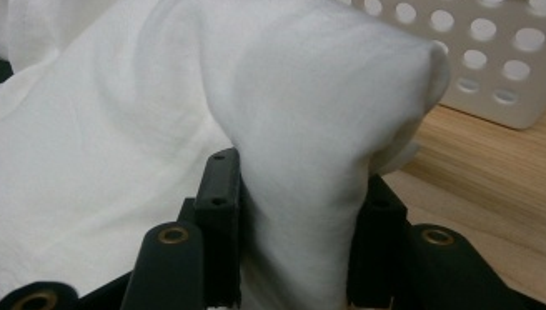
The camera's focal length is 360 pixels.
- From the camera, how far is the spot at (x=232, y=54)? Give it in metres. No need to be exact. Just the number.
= 0.09
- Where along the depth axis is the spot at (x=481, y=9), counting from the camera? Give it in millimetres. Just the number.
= 134
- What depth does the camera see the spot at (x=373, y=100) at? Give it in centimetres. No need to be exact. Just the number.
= 7
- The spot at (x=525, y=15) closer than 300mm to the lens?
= Yes.
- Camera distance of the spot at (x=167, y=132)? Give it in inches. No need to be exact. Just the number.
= 4
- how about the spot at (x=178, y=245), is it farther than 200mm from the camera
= No.
